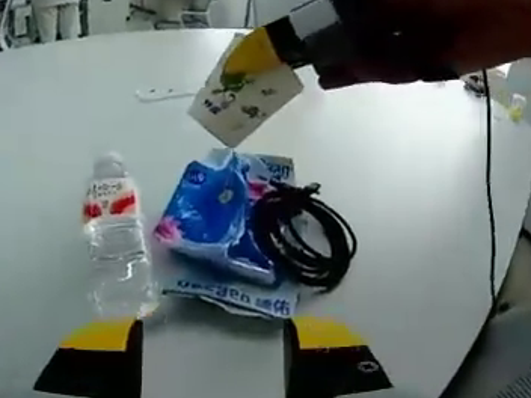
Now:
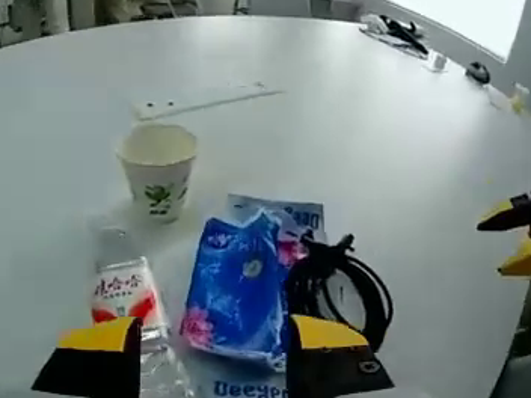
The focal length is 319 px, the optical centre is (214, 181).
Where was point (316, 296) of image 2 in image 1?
[281, 228]
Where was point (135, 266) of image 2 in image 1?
[121, 178]
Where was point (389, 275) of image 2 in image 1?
[358, 224]
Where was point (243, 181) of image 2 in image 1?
hidden
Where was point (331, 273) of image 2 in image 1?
[297, 213]
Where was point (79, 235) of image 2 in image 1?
[80, 176]
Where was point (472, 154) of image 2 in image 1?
[457, 145]
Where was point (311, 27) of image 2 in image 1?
hidden
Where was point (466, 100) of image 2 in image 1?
[464, 109]
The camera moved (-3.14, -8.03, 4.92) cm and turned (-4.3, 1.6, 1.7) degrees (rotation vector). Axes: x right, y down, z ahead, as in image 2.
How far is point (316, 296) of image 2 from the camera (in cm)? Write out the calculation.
Match in image 1: (281, 228)
Lens distortion: too large to triangulate
Depth by eye ≈ 24.3 cm
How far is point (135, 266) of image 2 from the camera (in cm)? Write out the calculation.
Match in image 1: (121, 178)
Lens distortion: small
Without the rotation = (121, 178) rotated by (4.3, -1.6, -1.7) degrees = (111, 157)
Shift in y = 157 - 266 = -109 px
Pixels from centre = 157 - 181 = -24 px
Depth = (focal length * move down - pixels from centre * move ahead) / shift = (319 * (-8.03) - (-24) * 4.92) / (-109) = (-2561.57 - (-118.08)) / (-109) = -2443.49 / (-109) = 22.4 cm
